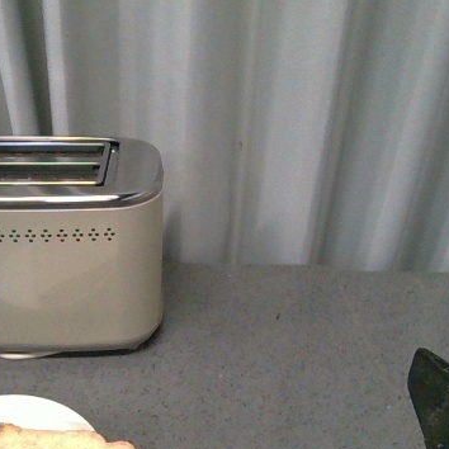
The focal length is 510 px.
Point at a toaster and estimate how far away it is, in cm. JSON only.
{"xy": [27, 236], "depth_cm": 42.7}
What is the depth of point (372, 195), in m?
0.630
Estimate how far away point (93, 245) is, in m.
0.431
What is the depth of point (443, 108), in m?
0.560
